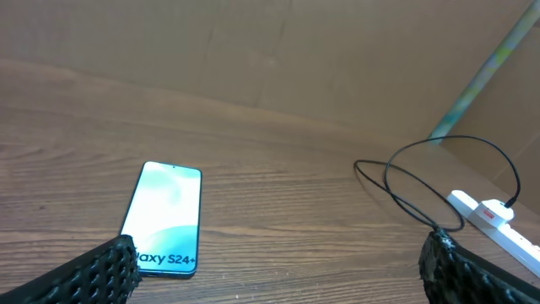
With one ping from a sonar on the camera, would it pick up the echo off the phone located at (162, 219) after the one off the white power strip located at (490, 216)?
no
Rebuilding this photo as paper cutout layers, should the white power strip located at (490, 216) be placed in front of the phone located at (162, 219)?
no
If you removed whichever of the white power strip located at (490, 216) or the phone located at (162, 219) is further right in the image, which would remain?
the phone
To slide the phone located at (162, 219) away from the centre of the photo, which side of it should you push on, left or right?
right
